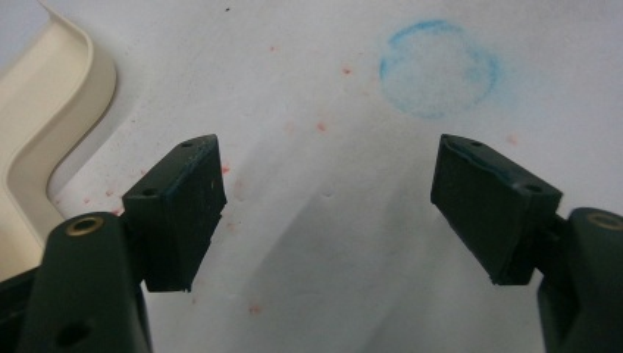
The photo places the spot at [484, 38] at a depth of 13.0 centimeters.
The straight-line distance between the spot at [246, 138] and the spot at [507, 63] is 11.0 centimeters.
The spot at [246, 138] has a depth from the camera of 14.0 centimeters.
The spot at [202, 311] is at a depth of 11.7 centimeters.
